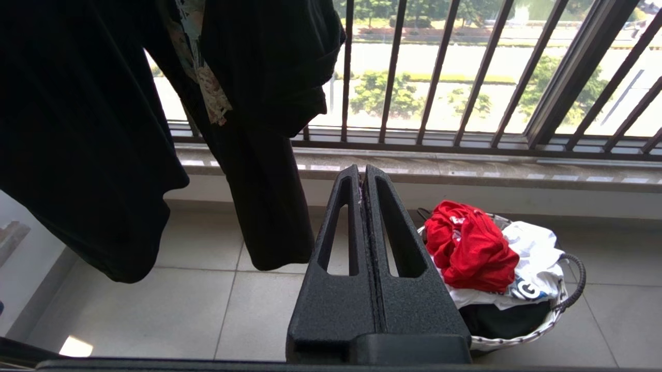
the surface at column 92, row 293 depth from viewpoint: 1.074 m
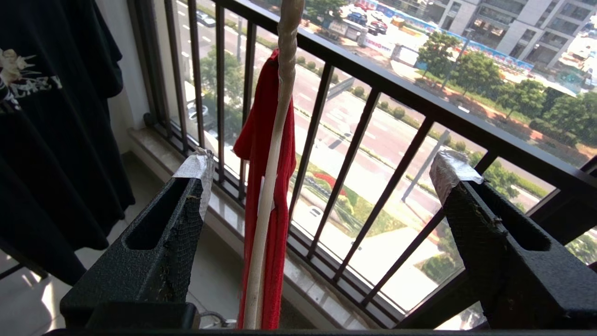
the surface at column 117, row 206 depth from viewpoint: 0.825 m
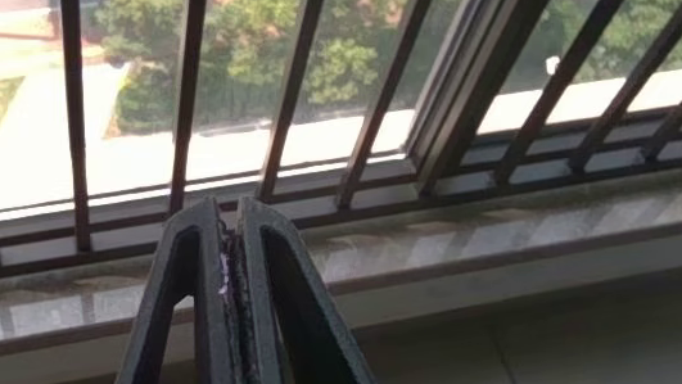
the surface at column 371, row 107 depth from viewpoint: 1.315 m
